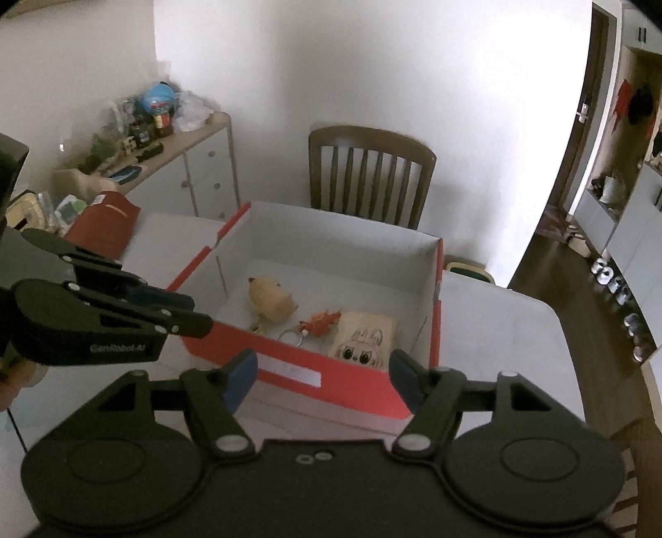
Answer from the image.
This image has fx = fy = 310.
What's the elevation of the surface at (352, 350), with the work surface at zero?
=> 6 cm.
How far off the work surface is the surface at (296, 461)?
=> 26 cm.
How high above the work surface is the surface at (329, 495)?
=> 27 cm.
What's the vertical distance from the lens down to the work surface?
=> 33 cm.
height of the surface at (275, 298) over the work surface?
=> 5 cm.
